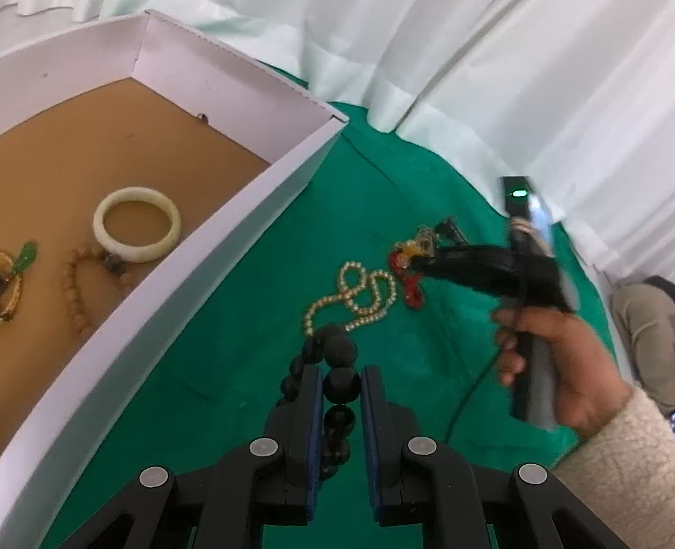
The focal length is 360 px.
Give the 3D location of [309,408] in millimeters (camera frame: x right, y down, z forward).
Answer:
(-7, 35, 90)

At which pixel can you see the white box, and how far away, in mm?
(225,225), 192 mm

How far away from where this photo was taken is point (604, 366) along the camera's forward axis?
0.22 meters

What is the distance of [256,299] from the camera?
0.28 metres

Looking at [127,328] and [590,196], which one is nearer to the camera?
[127,328]

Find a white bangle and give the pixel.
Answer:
(138, 225)

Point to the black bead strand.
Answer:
(336, 359)

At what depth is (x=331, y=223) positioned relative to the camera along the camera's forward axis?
38.8 cm

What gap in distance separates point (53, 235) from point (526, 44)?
688 millimetres

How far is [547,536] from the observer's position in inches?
1.66

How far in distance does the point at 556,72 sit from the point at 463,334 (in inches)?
19.74

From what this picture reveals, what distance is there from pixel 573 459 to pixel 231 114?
0.47m

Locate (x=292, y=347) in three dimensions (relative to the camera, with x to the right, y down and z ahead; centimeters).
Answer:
(-3.5, 5.7, 27.6)

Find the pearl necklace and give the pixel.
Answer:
(351, 301)

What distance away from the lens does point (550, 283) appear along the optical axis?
240mm

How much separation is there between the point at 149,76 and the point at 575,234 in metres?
0.97

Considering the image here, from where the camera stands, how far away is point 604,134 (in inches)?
21.34

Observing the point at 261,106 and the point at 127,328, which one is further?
the point at 261,106

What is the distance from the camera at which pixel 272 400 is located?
24.2 cm

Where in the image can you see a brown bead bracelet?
[72, 292]

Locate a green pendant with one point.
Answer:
(27,254)

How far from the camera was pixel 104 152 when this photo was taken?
0.28 metres

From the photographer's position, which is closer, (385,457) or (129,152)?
(385,457)
